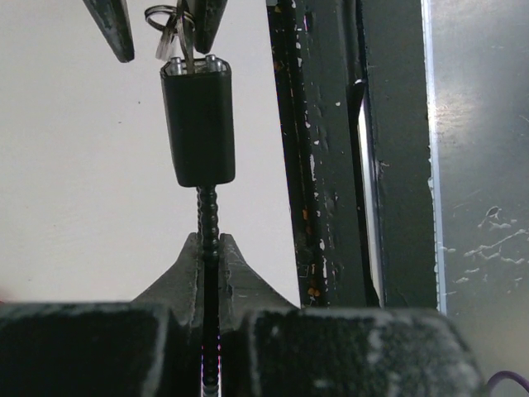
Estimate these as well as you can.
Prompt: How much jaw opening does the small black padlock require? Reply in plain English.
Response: Somewhere near 18 mm.

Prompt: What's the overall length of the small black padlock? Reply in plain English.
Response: close to 34 mm

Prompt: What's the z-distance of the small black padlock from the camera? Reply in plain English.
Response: About 93 mm from the camera.

